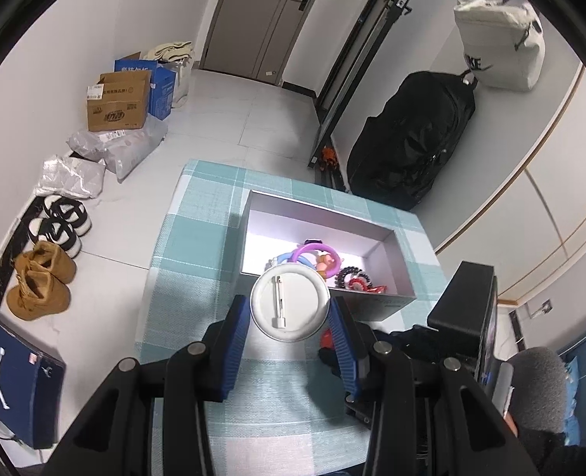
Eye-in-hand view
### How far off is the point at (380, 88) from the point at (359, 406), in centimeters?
Best guess: 120.6 cm.

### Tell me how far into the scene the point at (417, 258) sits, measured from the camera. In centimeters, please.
Around 36.5 cm.

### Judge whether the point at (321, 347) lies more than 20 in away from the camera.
nope

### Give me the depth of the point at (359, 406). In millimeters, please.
Around 134 mm.

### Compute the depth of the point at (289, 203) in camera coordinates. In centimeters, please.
24.3 cm, roughly.

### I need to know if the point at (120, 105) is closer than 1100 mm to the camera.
yep

